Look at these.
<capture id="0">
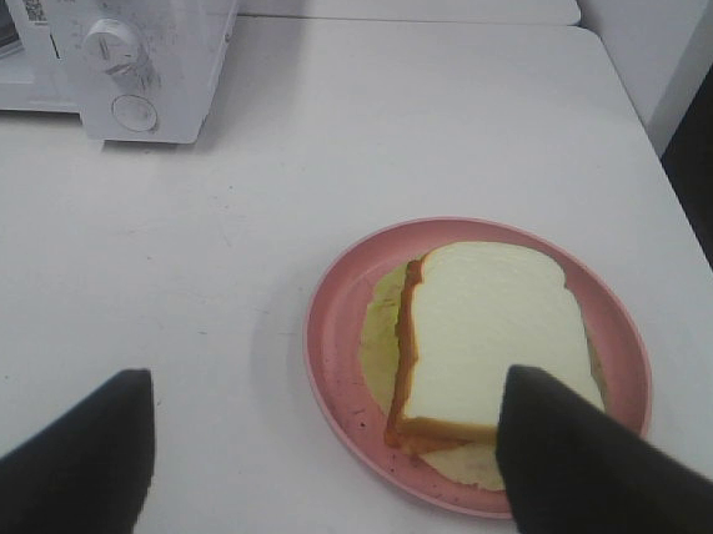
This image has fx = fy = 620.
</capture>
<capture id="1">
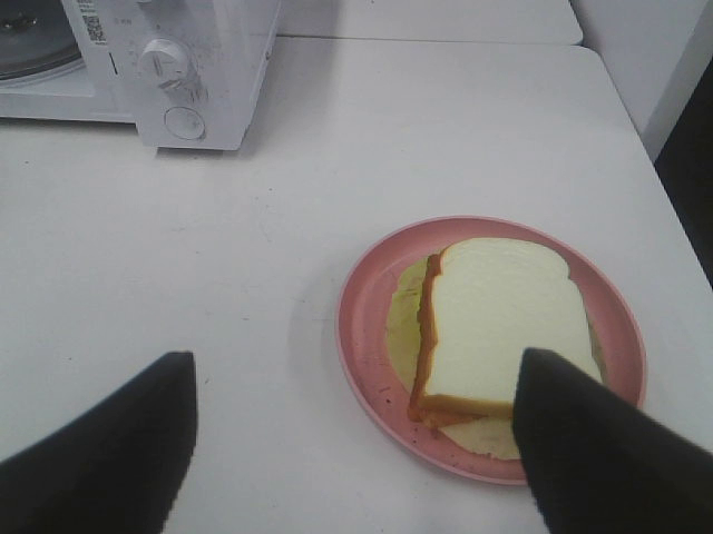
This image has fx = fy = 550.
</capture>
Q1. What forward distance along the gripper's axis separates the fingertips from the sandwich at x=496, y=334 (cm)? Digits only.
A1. 20.8

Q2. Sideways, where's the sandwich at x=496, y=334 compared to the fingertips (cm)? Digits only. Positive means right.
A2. 9.3

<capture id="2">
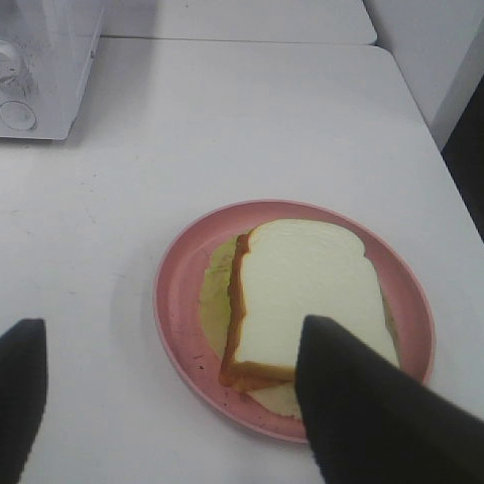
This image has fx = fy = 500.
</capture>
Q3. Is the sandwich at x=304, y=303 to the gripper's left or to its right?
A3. right

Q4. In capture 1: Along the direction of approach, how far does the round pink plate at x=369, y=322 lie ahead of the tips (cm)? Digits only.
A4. 26.5

